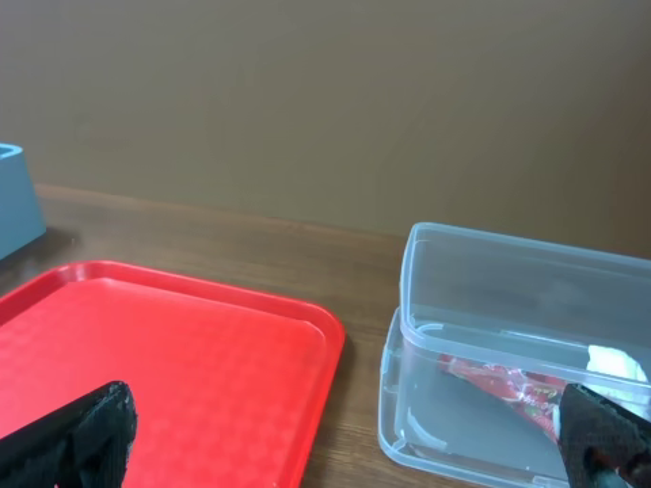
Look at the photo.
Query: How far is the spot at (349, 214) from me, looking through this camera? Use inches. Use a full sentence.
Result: In this image, the depth of the spot at (349, 214) is roughly 24.1 inches.
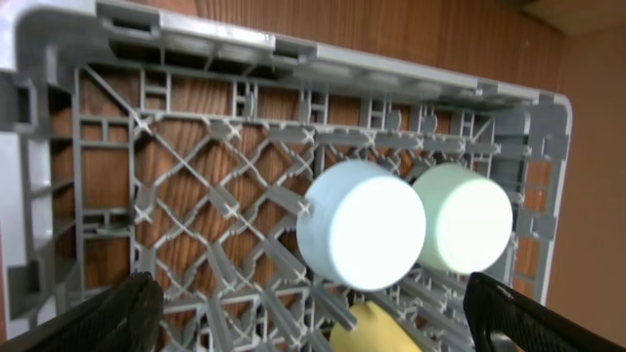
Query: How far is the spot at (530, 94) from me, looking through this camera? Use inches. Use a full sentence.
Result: In this image, the depth of the spot at (530, 94) is roughly 12.5 inches.
